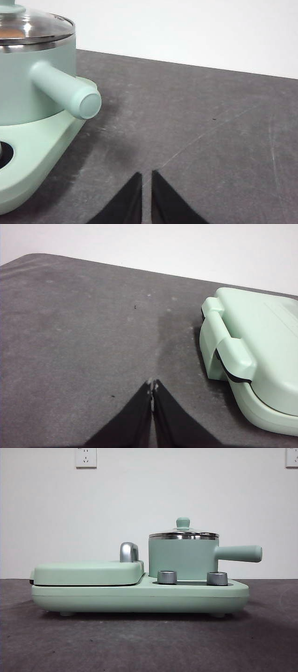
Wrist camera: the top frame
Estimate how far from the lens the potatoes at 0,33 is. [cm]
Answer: Looks like 24.6 cm.
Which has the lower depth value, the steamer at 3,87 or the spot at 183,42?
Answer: The nearer one is the steamer at 3,87.
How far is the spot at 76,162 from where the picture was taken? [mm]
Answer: Somewhere near 325 mm.
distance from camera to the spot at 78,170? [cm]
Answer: 31.3 cm, roughly.
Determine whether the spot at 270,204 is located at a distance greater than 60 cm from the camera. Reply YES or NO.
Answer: NO.
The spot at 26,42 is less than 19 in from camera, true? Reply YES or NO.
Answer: YES.
